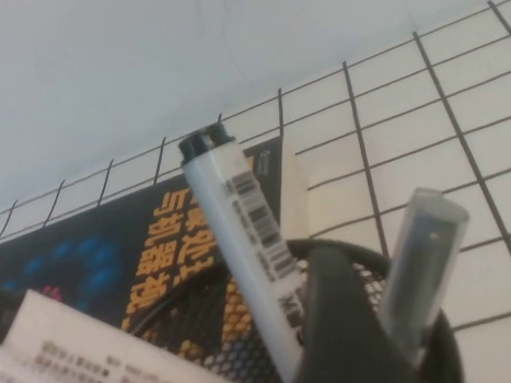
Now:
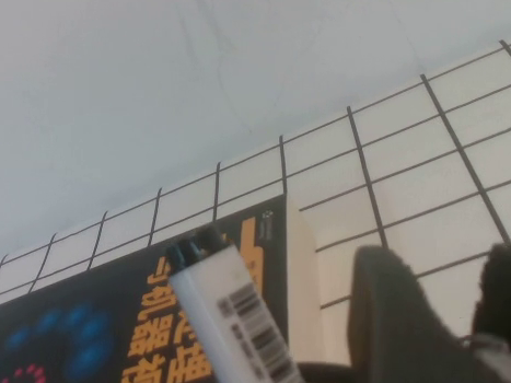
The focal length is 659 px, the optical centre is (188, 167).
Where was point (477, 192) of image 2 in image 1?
[455, 135]
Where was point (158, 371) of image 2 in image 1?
[163, 286]
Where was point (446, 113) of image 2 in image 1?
[434, 66]
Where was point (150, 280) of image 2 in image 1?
[156, 213]
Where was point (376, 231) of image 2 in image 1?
[363, 171]
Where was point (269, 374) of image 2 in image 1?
[261, 241]
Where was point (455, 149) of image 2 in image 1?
[439, 98]
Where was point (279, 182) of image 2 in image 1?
[276, 130]
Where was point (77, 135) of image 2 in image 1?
[86, 85]
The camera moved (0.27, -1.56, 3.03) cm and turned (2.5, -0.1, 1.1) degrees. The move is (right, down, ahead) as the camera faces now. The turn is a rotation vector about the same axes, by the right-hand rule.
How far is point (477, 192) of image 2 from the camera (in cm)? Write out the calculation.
In image 1: (455, 135)
Lens distortion: small
Corrected for the turn = (455, 135) rotated by (-2.5, 0.1, -1.1) degrees = (456, 159)
Disparity in y = 159 - 192 = -33 px
Pixels from centre = 159 - 167 = -8 px
Depth = (focal length * move down - pixels from centre * move ahead) / disparity = (659 * (-1.56) - (-8) * 3.03) / (-33) = (-1028.04 - (-24.24)) / (-33) = -1003.8 / (-33) = 30.4 cm
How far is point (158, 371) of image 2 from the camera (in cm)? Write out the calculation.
In image 1: (163, 286)
Lens distortion: small
Corrected for the turn = (163, 286) rotated by (-2.5, 0.1, -1.1) degrees = (167, 316)
Disparity in y = 316 - 371 = -55 px
Pixels from centre = 316 - 167 = 149 px
Depth = (focal length * move down - pixels from centre * move ahead) / disparity = (659 * (-1.56) - 149 * 3.03) / (-55) = (-1028.04 - 451.47) / (-55) = -1479.51 / (-55) = 26.9 cm
